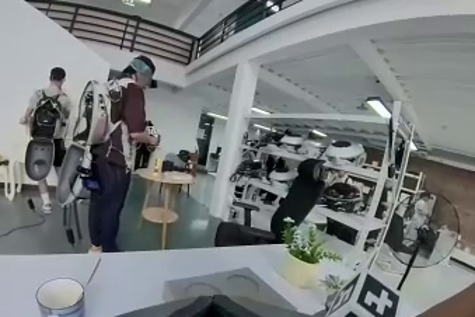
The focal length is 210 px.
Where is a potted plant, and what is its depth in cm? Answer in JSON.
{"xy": [306, 250], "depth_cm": 60.9}
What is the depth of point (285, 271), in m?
0.620
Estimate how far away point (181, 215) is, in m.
3.027
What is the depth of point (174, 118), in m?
5.653
